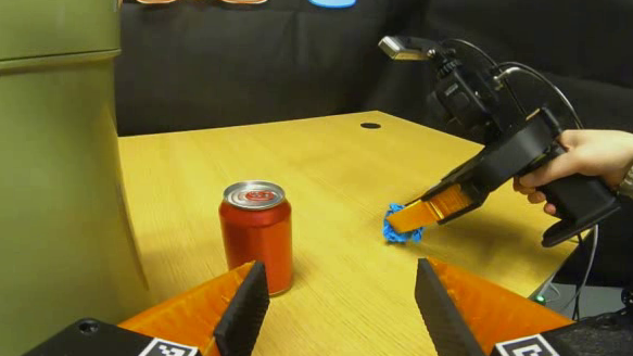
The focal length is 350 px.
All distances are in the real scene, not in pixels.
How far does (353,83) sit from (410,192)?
1.801 ft

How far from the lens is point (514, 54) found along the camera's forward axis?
851 mm

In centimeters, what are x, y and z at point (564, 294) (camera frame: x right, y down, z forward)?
(86.1, 54.3, 95.5)

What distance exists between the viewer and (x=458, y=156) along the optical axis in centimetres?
64.0

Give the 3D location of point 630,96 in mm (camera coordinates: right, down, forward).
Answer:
(897, -206, 656)

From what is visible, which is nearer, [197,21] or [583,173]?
[583,173]

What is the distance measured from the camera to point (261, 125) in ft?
2.69

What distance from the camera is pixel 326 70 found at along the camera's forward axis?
2.854 feet

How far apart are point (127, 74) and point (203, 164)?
30.1 cm

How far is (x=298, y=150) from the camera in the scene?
66.0 centimetres

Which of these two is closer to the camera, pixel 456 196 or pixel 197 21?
pixel 456 196

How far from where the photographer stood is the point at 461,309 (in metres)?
0.10

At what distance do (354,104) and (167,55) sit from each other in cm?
53.7

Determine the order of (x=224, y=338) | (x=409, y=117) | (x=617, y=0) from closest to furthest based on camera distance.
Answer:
(x=224, y=338) < (x=617, y=0) < (x=409, y=117)

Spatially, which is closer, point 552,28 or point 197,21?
point 197,21

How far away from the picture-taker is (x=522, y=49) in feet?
2.71

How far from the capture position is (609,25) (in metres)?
0.61

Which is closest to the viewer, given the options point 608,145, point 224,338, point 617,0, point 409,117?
point 224,338

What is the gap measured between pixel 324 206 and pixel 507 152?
272 millimetres

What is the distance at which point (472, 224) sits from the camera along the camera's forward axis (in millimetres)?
400

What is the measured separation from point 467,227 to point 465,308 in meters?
0.32

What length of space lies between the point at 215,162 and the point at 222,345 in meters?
0.52

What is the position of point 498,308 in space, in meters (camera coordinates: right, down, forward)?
(0.060, 0.055, 0.099)
